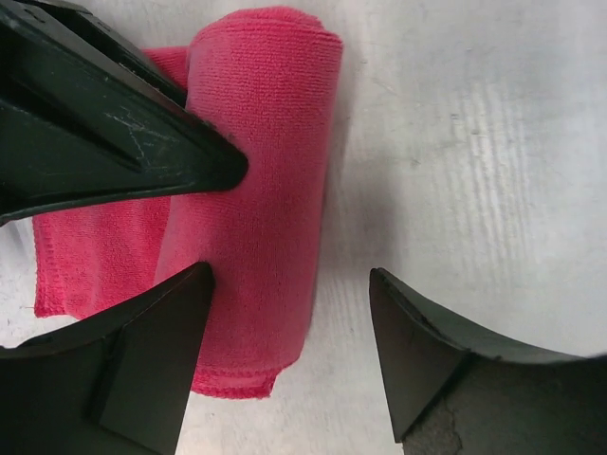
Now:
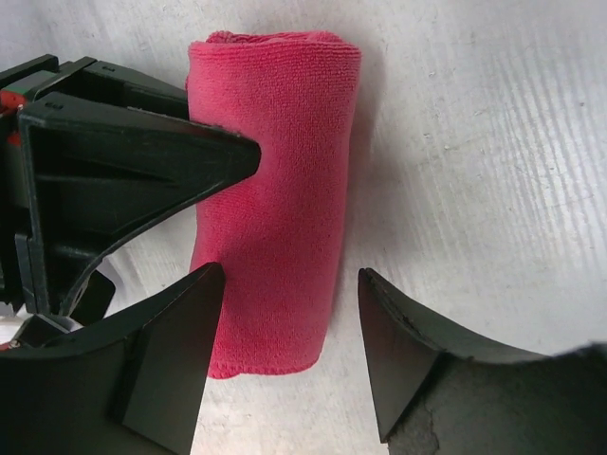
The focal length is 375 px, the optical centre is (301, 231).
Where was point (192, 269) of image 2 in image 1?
moved
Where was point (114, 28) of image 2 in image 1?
out of view
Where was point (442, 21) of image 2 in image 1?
out of view
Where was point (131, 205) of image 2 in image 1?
moved
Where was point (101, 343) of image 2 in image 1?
on the gripper
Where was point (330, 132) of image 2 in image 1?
moved
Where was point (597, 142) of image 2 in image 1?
out of view
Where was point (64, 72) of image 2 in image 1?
moved
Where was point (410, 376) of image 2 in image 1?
on the gripper
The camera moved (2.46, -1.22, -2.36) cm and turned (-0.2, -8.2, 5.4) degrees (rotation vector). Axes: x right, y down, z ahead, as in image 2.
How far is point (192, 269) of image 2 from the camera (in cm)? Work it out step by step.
In image 1: it moved, so can't triangulate
Depth ≈ 17.4 cm
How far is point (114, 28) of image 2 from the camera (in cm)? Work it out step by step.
In image 1: out of view, so can't triangulate
Depth ≈ 20.6 cm
